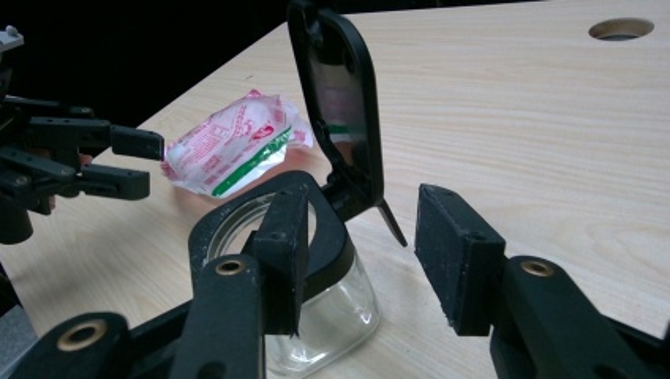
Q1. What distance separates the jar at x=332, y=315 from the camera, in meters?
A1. 0.209 meters

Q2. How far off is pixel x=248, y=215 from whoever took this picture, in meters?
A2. 0.192 meters

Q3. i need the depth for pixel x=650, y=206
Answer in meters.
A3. 0.201 meters

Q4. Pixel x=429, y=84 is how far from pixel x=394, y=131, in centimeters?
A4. 8.4 centimeters

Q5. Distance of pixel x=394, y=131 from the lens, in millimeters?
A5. 326 millimeters

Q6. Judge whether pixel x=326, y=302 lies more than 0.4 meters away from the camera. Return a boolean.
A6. false

